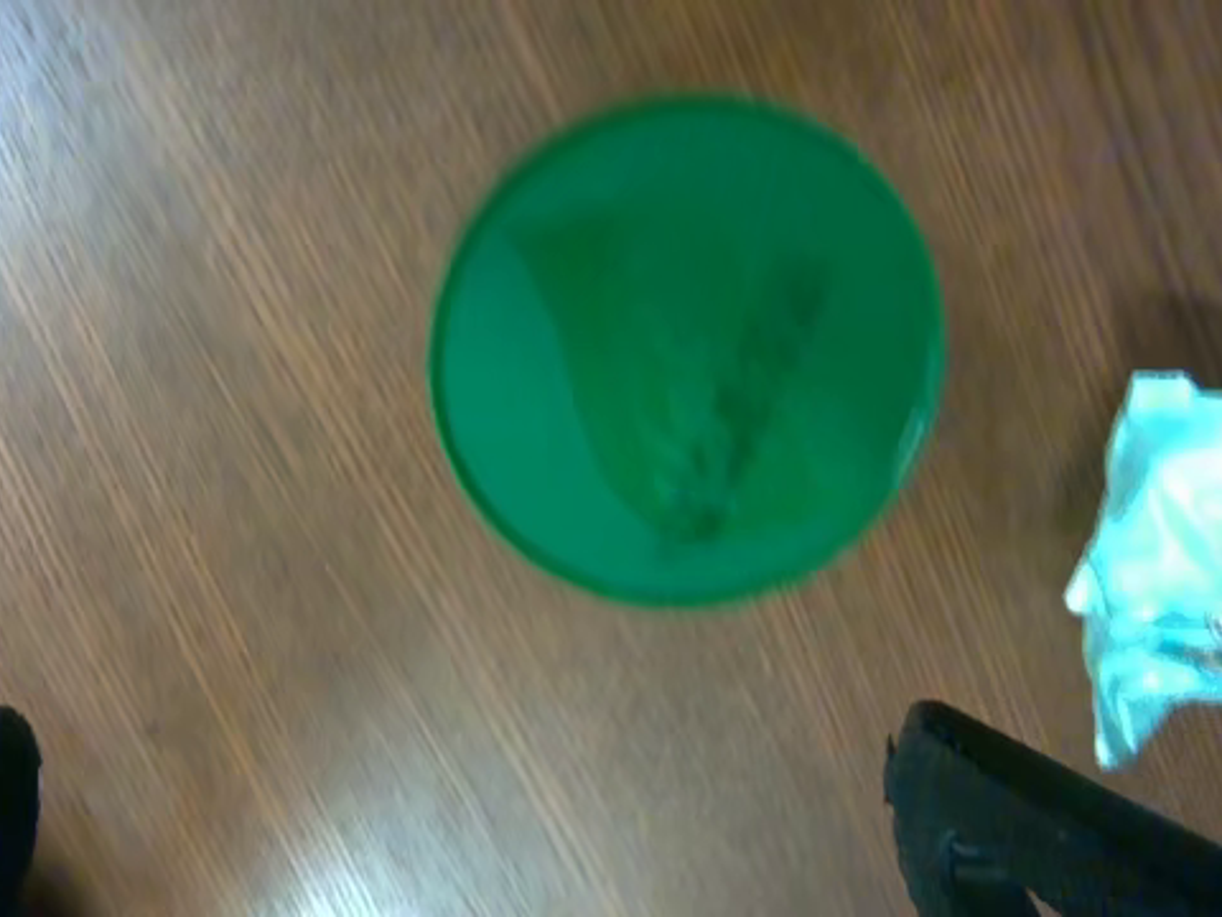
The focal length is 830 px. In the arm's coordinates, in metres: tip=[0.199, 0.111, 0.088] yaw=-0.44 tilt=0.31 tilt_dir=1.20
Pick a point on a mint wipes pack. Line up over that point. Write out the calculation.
Mint wipes pack: at (1185, 594)
Where the gripper would land: (498, 541)
Gap right in the image ≈ 0.145 m
Gap up in the image ≈ -0.005 m
Image right, in the arm's axes = (cos(yaw), sin(yaw)) = (cos(-0.44), sin(-0.44)) = (0.905, -0.426)
Image up, in the arm's axes = (-sin(yaw), cos(yaw)) = (0.426, 0.905)
Move = gap right × image right + gap up × image up = 0.145 × (0.905, -0.426) + (-0.005) × (0.426, 0.905) = (0.129, -0.066) m
Target = tip + move = (0.199, 0.111) + (0.129, -0.066) = (0.328, 0.045) m
Length of the move = √(0.129² + (-0.066)²) = 0.145 m
Lined up before the move (within 0.02 m)? 0.145 ≥ 0.02, so no
